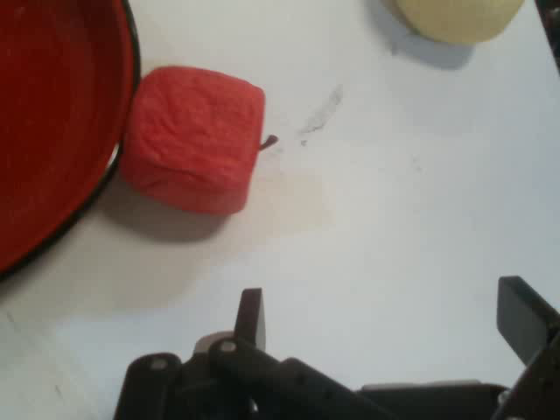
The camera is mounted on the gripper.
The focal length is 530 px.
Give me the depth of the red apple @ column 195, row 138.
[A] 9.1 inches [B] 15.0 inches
A
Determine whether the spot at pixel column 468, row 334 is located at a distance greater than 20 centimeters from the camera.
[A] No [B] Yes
B
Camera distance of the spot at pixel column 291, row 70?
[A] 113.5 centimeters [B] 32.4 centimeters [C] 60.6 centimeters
B
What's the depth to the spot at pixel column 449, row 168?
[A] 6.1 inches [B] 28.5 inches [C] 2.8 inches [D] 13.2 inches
D
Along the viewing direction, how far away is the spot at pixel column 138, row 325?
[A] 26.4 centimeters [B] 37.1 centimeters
A
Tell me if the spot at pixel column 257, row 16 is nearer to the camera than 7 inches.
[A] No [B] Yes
A
